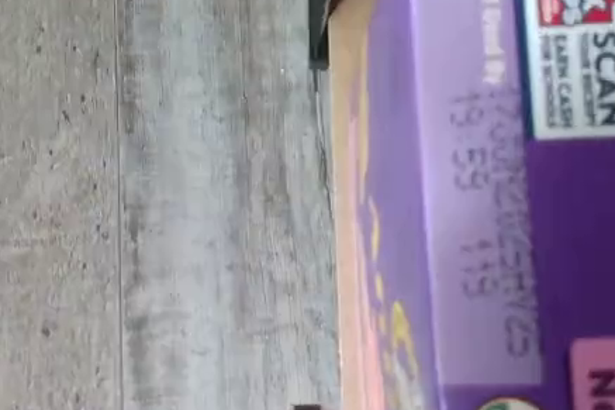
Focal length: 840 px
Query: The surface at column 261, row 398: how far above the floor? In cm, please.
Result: 0.0cm
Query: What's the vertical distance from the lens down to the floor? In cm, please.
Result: 37.4cm
